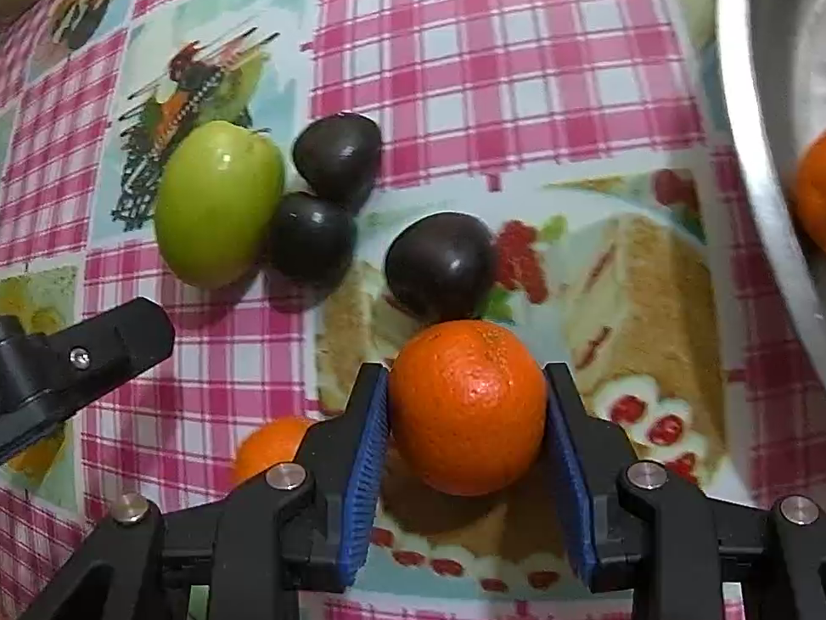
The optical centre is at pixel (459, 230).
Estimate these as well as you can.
(1) What is the position of the tangerine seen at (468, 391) in centimetres, measured from the camera along the axes x right, y up, z backward?
Solution: [0.2, -2.8, -9.8]
